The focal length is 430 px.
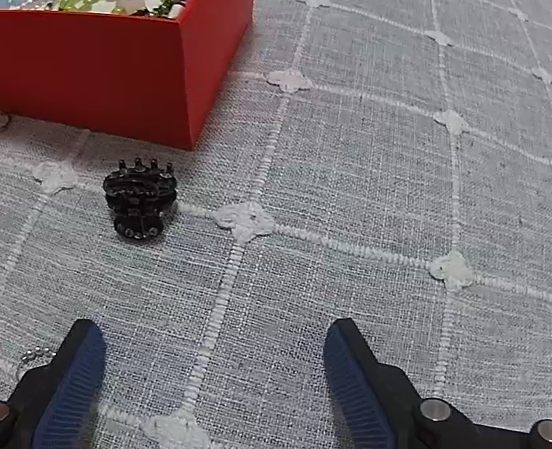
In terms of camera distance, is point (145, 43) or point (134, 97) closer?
point (145, 43)

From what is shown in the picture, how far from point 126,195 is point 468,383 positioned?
0.13 meters

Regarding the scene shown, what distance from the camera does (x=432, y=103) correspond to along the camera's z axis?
0.599ft

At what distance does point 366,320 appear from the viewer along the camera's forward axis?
131 mm

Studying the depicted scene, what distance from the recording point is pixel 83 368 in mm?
92

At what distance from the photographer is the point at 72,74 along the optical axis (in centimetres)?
13.0

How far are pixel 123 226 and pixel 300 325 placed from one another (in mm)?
65

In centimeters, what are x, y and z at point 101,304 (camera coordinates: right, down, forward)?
(-5.4, 2.6, 12.3)

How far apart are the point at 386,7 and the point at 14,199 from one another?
0.22 m

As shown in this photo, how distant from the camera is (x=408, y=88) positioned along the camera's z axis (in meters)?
0.18

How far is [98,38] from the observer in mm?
115

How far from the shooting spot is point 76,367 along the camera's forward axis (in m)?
0.09

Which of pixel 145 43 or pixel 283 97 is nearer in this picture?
pixel 145 43

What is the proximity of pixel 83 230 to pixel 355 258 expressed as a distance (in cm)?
9.3

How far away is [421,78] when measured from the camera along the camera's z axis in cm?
19.1

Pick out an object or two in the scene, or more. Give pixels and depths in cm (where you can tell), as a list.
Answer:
- small silver ring [37,360]
- grey checked cloth [437,180]: 16.1 cm
- red box [65,56]: 12.3 cm

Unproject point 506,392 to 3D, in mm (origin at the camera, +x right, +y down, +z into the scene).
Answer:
(82, 57, 124)

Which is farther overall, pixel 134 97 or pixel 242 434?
pixel 134 97
